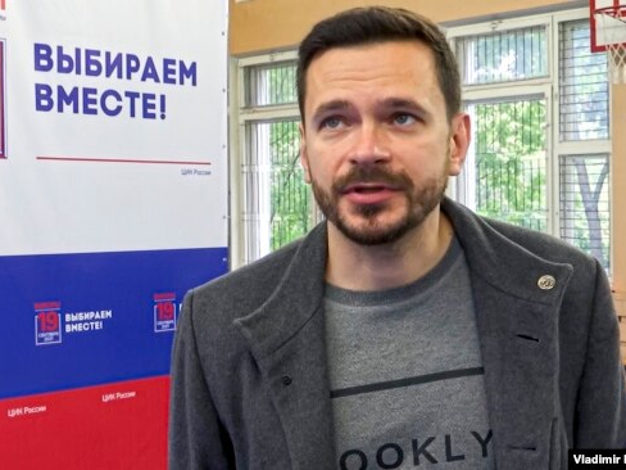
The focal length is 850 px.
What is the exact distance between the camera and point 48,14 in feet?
8.67

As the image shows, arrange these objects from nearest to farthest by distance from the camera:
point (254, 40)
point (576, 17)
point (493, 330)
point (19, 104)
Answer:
1. point (493, 330)
2. point (19, 104)
3. point (576, 17)
4. point (254, 40)

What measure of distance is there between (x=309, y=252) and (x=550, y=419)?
0.53 m

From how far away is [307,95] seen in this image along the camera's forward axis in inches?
64.3

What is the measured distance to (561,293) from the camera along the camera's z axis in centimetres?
156

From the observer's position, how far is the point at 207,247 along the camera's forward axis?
3.07 metres

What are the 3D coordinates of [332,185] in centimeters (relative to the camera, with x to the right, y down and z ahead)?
(4, -9, 155)

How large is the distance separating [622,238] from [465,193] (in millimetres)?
1624

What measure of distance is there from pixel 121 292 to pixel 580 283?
1676 millimetres

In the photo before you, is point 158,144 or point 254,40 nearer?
point 158,144

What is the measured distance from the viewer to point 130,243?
2842 millimetres

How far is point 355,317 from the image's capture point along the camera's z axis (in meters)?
1.58

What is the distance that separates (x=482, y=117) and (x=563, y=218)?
1215 millimetres

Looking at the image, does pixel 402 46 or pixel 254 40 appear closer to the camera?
pixel 402 46

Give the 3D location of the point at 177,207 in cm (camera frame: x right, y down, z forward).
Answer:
(-47, -10, 296)

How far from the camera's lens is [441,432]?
4.86 feet

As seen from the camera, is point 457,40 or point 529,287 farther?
point 457,40

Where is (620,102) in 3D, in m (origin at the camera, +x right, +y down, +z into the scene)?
(2.37, -1.02, 6.59)

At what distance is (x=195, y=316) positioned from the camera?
161 cm

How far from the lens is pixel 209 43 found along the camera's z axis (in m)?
3.09

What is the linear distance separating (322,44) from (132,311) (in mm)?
1532

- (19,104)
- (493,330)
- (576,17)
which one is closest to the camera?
(493,330)

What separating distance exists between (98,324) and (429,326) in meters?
1.52
